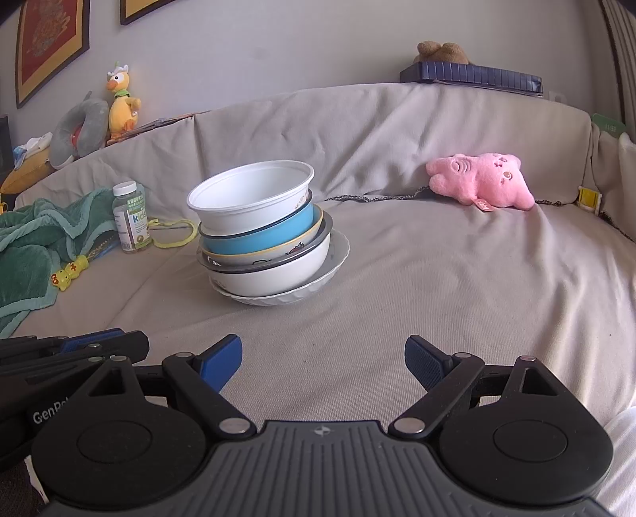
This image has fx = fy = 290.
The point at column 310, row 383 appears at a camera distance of 25.1 cm.
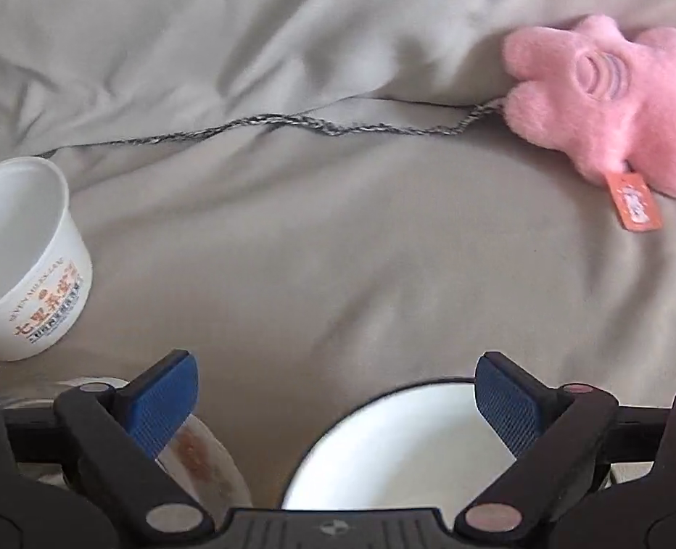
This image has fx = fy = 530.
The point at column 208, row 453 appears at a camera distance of 25.8 cm.
